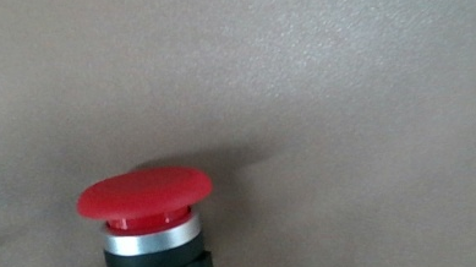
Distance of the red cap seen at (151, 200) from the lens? 14.2 cm
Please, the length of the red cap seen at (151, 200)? 4.0 cm
